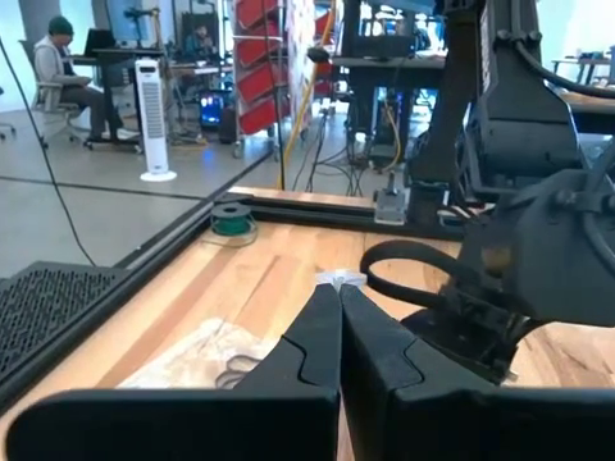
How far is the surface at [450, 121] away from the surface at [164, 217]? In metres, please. Somewhere around 2.477m.
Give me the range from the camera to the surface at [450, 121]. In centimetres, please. Maybe 56.8cm.
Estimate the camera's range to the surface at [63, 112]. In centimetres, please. I'd estimate 419.6cm.
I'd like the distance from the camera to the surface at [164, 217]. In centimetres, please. Somewhere near 276.0cm.
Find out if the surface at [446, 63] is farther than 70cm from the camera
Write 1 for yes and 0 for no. 0
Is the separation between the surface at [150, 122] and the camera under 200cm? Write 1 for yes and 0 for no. 0
